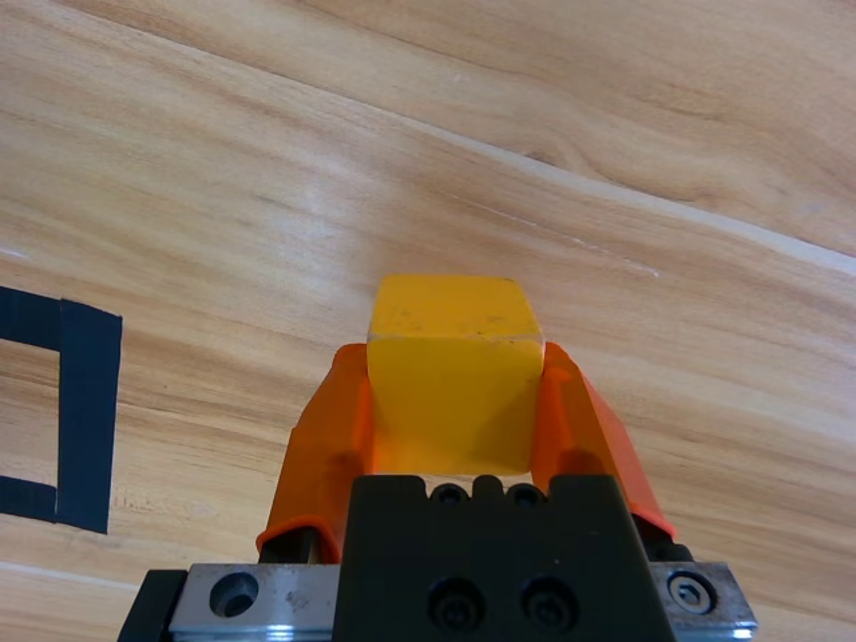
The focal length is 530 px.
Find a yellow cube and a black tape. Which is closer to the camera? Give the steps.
Yellow cube: pixel (456, 341), depth ≈ 11.9 cm
Black tape: pixel (84, 333), depth ≈ 17.7 cm
Compare the depths: 11.9 < 17.7
Answer: yellow cube
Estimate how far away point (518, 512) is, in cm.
7.7
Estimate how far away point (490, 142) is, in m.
0.153
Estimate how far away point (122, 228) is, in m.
0.163
